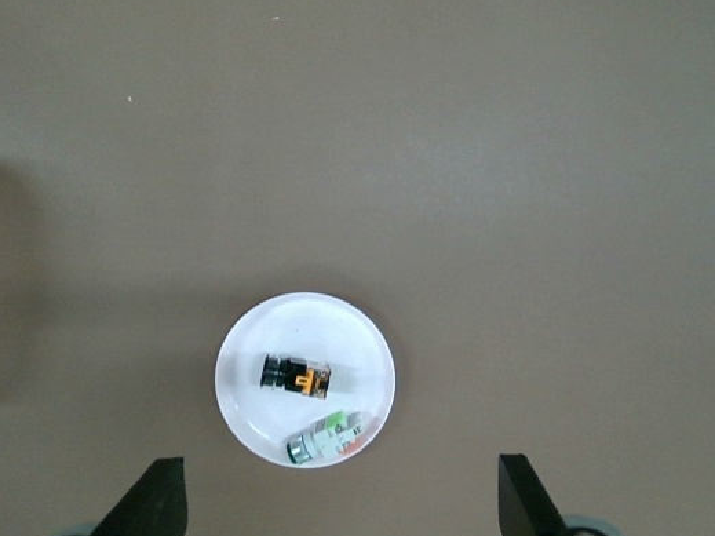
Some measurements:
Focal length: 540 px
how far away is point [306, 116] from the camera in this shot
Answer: 538 mm
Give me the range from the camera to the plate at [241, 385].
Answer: 560 mm
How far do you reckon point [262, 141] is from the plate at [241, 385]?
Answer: 252 mm
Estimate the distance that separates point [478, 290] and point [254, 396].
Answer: 259 mm
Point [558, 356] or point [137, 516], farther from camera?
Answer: Point [558, 356]
